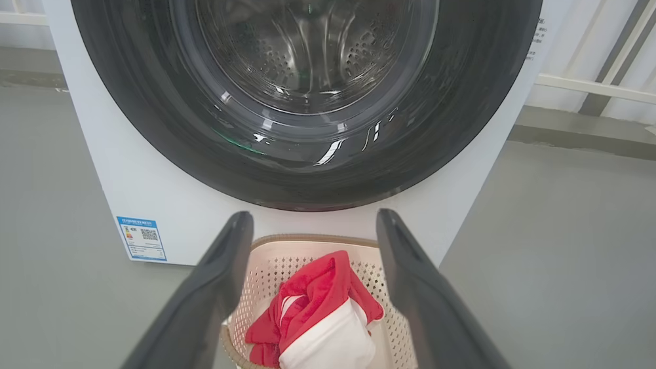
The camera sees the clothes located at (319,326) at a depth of 456 mm.
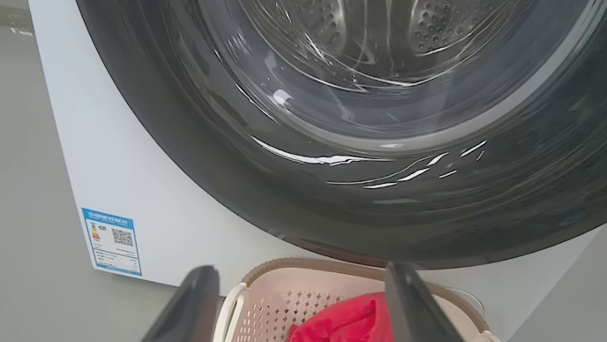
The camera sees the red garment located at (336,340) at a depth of 455 mm.
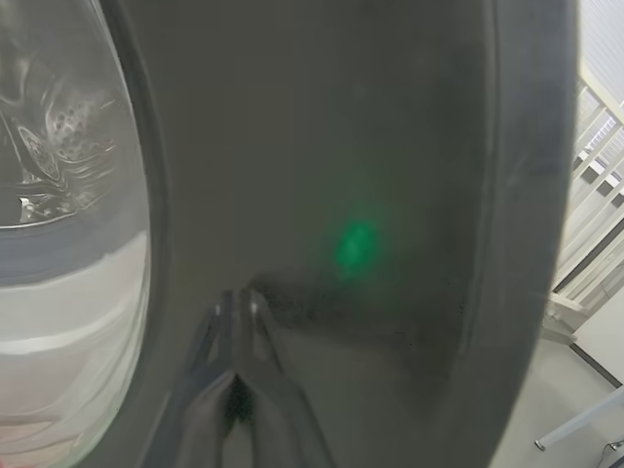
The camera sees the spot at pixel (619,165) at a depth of 2258 mm.
